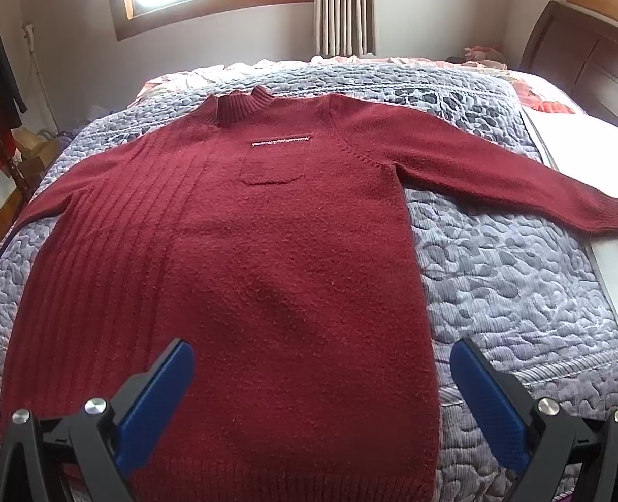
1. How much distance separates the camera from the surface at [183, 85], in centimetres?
Around 123.2 cm.
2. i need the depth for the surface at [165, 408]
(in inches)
I'd say 3.4 in.
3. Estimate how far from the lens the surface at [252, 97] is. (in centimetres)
Estimated at 49.2 cm.
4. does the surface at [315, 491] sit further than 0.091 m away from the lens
Yes.
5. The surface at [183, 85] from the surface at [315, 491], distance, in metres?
Best guess: 1.539 m.
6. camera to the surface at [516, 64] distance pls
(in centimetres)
About 130.5 cm from the camera.
